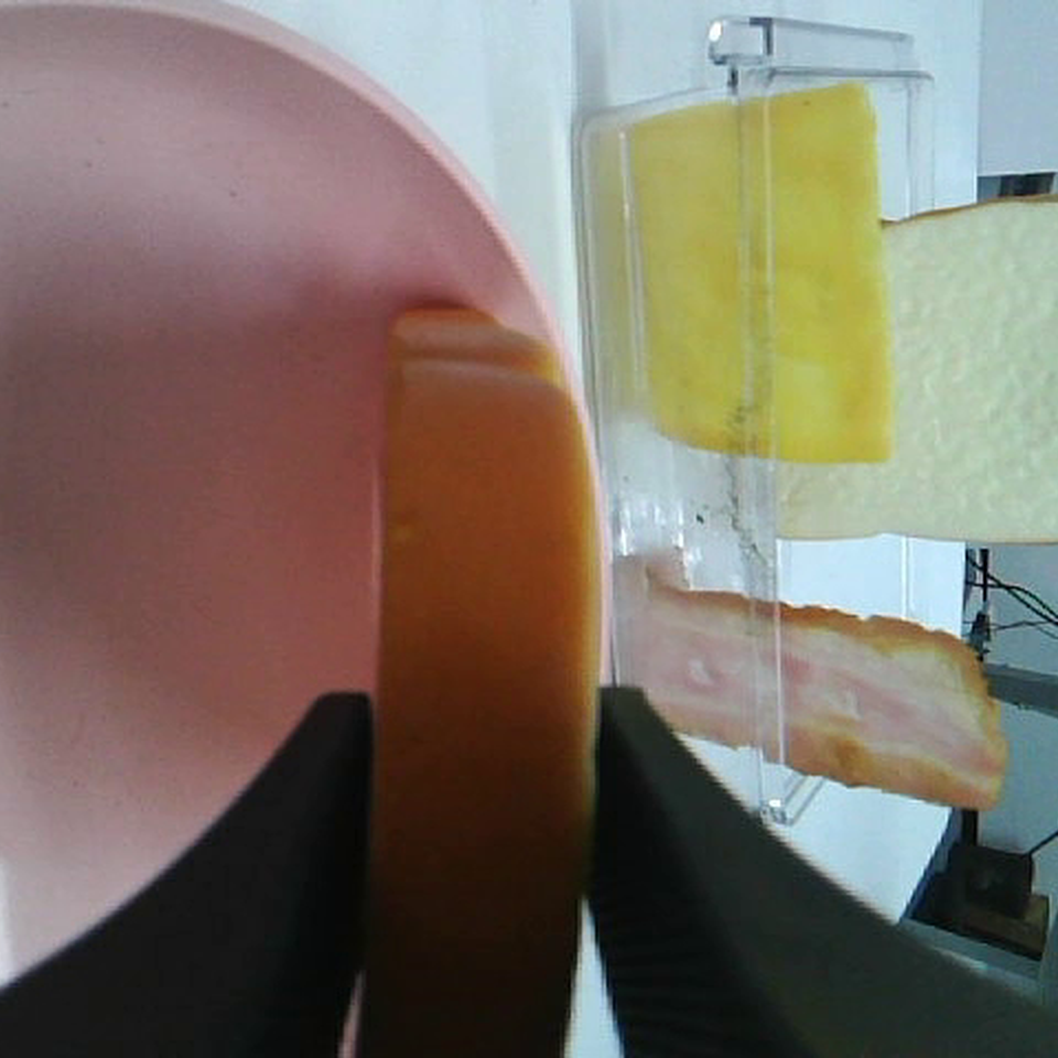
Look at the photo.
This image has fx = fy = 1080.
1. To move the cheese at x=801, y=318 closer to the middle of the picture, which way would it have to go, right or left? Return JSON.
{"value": "left"}
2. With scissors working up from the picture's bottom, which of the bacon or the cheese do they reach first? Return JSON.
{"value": "the bacon"}
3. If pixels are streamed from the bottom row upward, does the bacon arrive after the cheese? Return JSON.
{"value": "no"}
